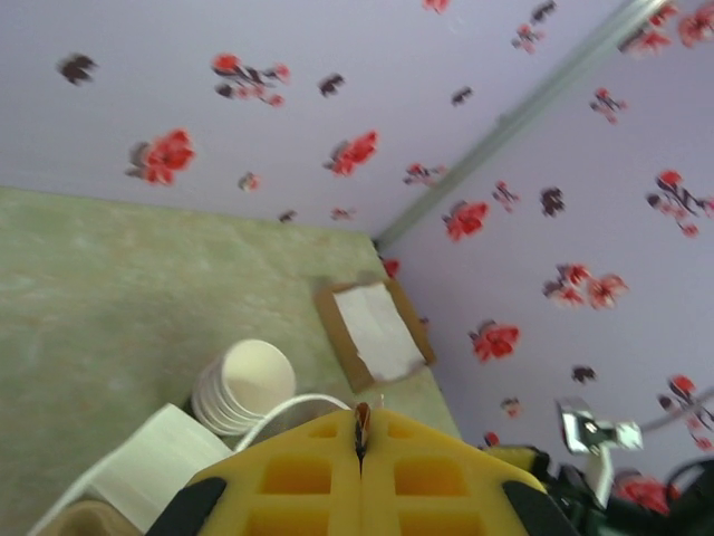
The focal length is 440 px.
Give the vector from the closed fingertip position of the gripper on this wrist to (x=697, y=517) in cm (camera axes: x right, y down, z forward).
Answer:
(24.9, 15.3, 22.4)

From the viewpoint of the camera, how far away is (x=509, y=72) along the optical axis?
80.1 centimetres

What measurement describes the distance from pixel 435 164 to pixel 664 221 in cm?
44.4

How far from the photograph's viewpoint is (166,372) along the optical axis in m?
0.60

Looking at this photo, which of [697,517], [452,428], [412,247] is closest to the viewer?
[697,517]

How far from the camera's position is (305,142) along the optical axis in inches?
29.77

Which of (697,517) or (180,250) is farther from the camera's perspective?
(180,250)

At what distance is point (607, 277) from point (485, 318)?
0.26 meters

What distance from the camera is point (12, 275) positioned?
548 millimetres

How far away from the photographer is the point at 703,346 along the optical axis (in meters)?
0.69

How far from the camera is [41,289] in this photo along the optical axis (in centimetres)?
56.0

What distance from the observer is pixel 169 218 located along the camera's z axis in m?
0.75

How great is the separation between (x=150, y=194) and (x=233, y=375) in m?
0.37

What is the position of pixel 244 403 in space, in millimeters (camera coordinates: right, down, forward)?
(-141, 170, 548)

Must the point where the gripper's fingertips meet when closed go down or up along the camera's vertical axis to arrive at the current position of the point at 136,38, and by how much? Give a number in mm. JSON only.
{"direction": "up", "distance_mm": 297}

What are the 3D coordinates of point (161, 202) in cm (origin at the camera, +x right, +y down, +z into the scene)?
(-33.5, -11.1, 74.7)

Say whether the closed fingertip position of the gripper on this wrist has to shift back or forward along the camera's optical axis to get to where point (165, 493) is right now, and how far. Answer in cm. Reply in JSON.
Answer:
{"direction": "forward", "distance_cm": 29.7}

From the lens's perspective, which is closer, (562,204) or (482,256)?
(562,204)

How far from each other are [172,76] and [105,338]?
354mm

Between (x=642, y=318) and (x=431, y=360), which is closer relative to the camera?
(x=642, y=318)

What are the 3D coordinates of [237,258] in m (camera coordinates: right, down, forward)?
(-0.219, -0.017, 0.798)

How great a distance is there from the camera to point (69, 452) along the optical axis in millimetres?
483

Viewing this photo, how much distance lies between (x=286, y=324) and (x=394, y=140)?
403 millimetres

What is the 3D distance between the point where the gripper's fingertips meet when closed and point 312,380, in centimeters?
68.0

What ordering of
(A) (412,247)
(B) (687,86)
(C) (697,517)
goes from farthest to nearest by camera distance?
1. (A) (412,247)
2. (B) (687,86)
3. (C) (697,517)

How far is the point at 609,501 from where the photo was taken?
1.219 feet

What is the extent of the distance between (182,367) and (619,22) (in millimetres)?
935
